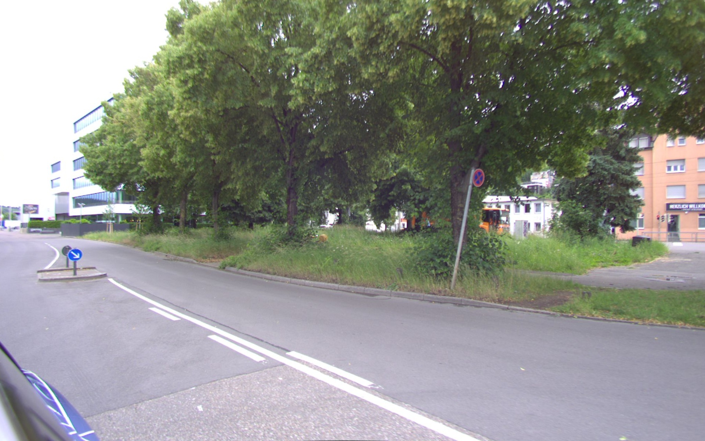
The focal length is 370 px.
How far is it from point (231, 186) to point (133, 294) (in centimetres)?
1091

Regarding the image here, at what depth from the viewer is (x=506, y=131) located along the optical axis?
1008cm

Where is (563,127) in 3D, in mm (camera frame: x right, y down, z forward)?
(6129, -2519, 10389)

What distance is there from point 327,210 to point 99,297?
30.0m

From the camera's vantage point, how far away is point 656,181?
46.7 metres

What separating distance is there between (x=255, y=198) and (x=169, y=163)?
217 inches

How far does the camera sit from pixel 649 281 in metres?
11.0

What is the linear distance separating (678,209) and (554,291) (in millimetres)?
50995

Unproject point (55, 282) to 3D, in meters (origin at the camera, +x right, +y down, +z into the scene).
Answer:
(-9.48, 2.01, 11.90)

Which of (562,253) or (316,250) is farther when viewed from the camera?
(562,253)

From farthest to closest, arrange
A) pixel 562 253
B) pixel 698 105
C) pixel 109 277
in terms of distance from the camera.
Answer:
pixel 562 253 → pixel 109 277 → pixel 698 105

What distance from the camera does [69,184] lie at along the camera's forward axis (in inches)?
3083

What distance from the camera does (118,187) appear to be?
34.2 m

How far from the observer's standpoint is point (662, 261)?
16.2 meters

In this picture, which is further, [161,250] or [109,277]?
[161,250]

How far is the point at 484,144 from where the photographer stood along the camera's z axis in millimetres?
9962

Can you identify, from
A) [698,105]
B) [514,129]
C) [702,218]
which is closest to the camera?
[514,129]

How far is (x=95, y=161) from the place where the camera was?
2912 cm

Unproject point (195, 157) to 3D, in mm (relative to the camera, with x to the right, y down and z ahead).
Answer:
(-8082, -3201, 19485)

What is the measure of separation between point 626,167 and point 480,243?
1607 cm

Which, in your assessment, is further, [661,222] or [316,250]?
[661,222]

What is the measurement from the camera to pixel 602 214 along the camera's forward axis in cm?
2146

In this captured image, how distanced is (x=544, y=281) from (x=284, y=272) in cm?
794
